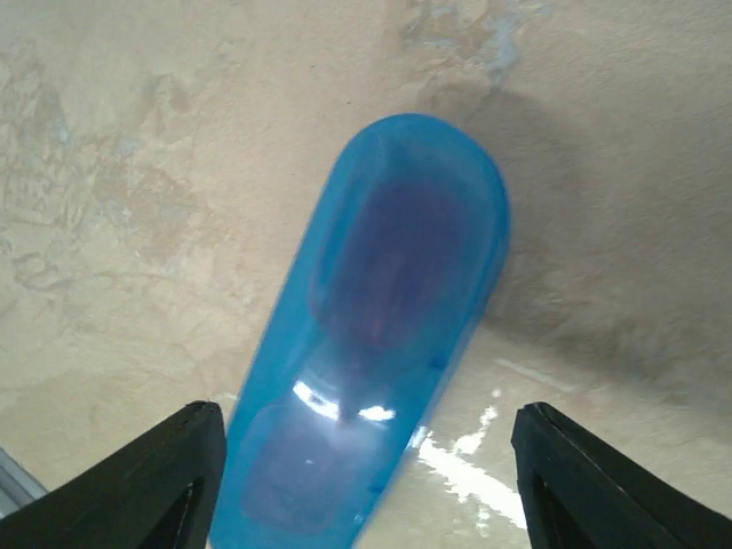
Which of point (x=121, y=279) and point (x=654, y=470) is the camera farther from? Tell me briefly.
Probably point (x=121, y=279).
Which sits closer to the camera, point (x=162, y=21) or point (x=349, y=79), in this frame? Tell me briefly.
That's point (x=349, y=79).
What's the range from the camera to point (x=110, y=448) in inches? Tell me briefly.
Its depth is about 8.7 inches.
